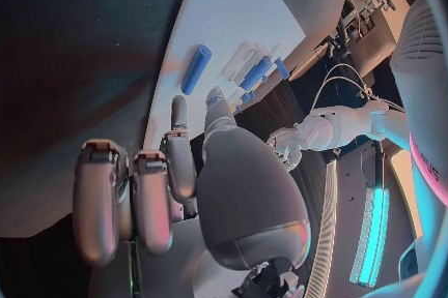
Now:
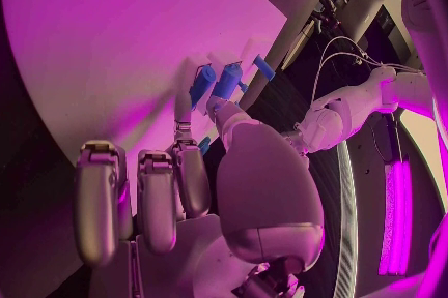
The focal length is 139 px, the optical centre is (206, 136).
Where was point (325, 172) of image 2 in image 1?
[311, 187]
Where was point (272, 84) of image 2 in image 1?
[277, 92]
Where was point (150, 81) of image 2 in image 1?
[225, 45]
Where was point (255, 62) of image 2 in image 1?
[276, 62]
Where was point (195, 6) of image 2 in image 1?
[261, 14]
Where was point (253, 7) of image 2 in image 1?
[287, 23]
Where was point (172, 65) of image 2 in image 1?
[237, 42]
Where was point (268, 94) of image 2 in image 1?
[271, 99]
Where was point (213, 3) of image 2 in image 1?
[269, 15]
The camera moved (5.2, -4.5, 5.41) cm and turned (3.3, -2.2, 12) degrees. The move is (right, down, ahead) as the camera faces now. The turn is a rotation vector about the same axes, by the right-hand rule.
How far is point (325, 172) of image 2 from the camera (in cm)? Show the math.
In image 1: (311, 187)
Lens distortion: too large to triangulate
Estimated depth ≈ 154.7 cm
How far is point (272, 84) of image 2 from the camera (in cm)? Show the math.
In image 1: (277, 92)
Lens distortion: too large to triangulate
Estimated depth ≈ 177.3 cm
